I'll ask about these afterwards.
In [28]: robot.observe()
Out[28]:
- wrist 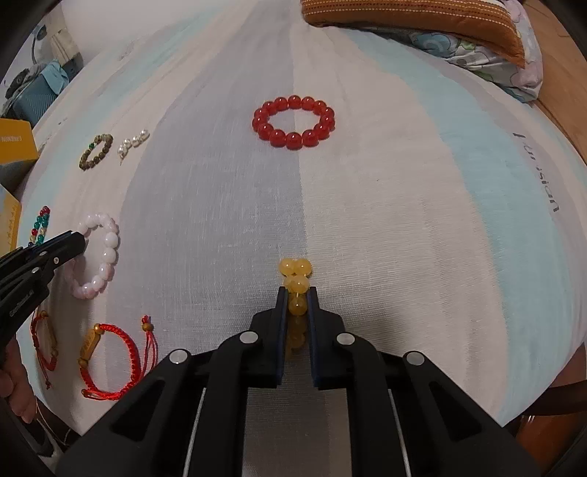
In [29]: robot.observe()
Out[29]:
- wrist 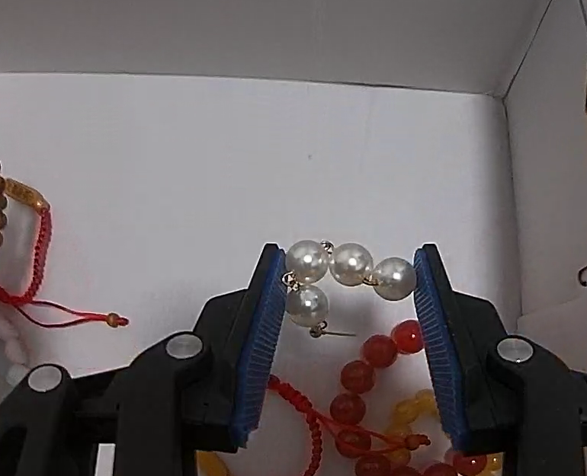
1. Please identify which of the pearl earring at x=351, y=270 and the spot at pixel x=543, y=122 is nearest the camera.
the pearl earring at x=351, y=270
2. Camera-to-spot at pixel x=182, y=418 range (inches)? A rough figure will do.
around 3 in
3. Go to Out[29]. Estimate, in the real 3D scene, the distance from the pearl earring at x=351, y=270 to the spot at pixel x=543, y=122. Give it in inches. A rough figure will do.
around 4 in
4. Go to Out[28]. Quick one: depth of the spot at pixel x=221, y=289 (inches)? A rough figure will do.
around 5 in
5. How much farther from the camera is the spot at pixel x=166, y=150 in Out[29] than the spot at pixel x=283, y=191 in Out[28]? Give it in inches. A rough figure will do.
3 in
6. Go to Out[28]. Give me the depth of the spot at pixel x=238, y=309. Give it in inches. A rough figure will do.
around 5 in
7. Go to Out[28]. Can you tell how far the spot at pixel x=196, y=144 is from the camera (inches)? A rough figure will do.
around 7 in
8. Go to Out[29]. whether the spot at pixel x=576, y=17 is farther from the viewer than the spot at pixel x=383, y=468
no
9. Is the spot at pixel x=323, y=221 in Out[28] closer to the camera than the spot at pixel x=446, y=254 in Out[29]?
yes
